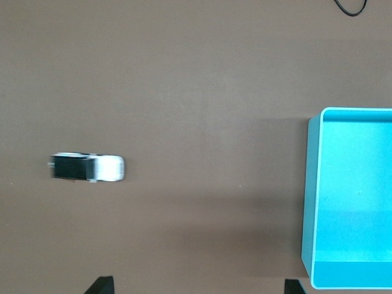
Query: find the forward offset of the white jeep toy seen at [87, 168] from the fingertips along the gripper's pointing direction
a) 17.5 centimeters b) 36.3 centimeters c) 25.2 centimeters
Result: b
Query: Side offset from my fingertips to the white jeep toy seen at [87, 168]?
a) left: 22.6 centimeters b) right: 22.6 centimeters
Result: a
